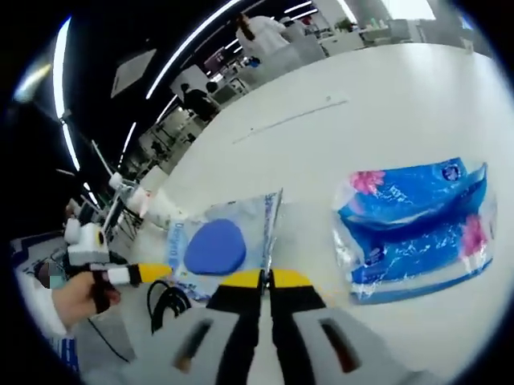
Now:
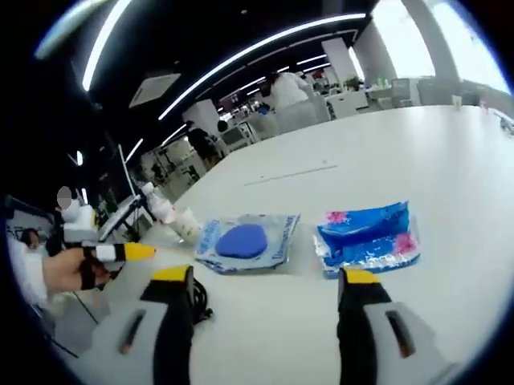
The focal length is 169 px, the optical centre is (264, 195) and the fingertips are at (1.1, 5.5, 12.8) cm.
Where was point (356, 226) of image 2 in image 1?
[411, 208]
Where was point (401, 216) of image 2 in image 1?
[477, 189]
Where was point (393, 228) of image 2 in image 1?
[460, 210]
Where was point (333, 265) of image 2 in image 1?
[368, 282]
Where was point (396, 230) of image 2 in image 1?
[462, 212]
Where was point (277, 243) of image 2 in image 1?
[259, 246]
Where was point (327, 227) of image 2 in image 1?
[357, 211]
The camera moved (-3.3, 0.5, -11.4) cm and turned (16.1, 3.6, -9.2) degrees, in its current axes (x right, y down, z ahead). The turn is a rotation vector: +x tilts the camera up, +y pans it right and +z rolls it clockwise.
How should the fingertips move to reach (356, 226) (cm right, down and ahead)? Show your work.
Same point in image 1: (411, 208)
Lens distortion: noticeable, but triangulation still works here
With the camera's turn undone = (411, 208) rotated by (-16.1, -3.6, 9.2) degrees = (396, 280)
Parallax in y = 280 − 226 = 54 px
Pixels from centre = 280 − 195 = 85 px
Depth = (focal length × move down − pixels from centre × move ahead) / parallax = (169 × 0.5 − 85 × (-11.4)) / 54 = (84.5 − (-969)) / 54 = 1053.5 / 54 = 19.5 cm
Right of the camera ≈ 12.2 cm
Down from the camera ≈ 4.1 cm
From the fingertips = (right, down, depth) − fingertips = (12.2, 4.1, 19.5) − (1.1, 5.5, 12.8) = (11.1, -1.4, 6.7) cm
If I closed now, would that point be between the fingertips? no
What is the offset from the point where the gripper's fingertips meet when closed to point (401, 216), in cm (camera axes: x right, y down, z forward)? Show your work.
Same point in image 1: (477, 189)
Lens distortion: too large to triangulate
Depth ≈ 15.8 cm
Right of the camera ≈ 17.2 cm
Down from the camera ≈ 2.6 cm
From the fingertips = (right, down, depth) − fingertips = (17.2, 2.6, 15.8) − (1.1, 5.5, 12.8) = (16.1, -2.9, 3.0) cm
If I closed now, would that point be between the fingertips? no
